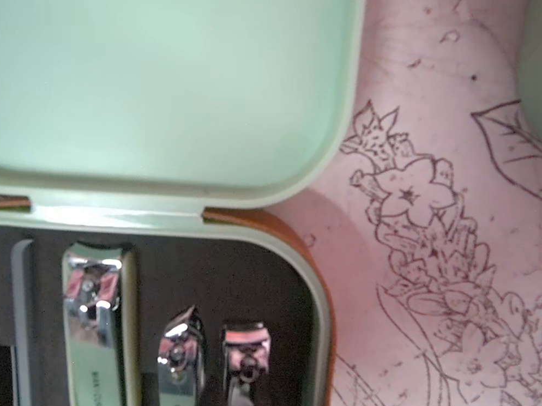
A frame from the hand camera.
If the image were rotated by two quarter turns, would the slanted clipper located at (176, 367) sit on the right or left? Return JSON.
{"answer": "right"}
If the large clipper located at (98, 378) were slid straight toward the small clipper located at (246, 344), would it move left or right across the image? Return JSON.
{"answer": "right"}
If the slanted clipper located at (176, 367) were knocked directly away from the thin file located at (25, 349), would it slide toward the left or right edge of the picture? Return JSON.
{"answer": "right"}
In the horizontal range covered by the thin file located at (25, 349) and the small clipper located at (246, 344), is the thin file located at (25, 349) at the right or left end? Return JSON.
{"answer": "left"}
